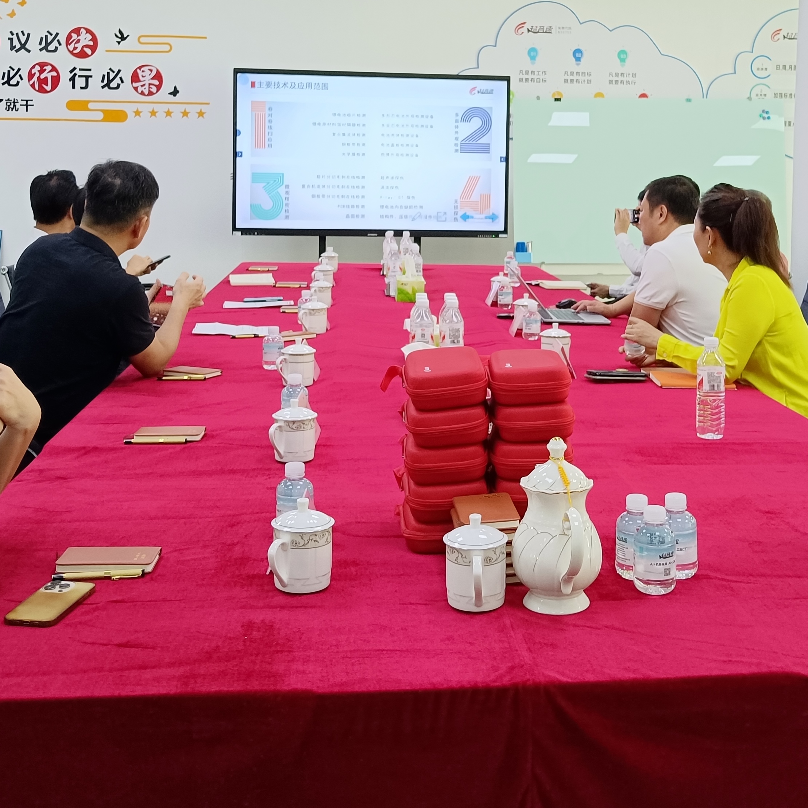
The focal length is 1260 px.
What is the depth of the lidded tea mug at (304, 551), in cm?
183.4
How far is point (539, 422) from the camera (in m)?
2.09
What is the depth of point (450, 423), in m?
2.13
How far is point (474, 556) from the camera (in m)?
1.78
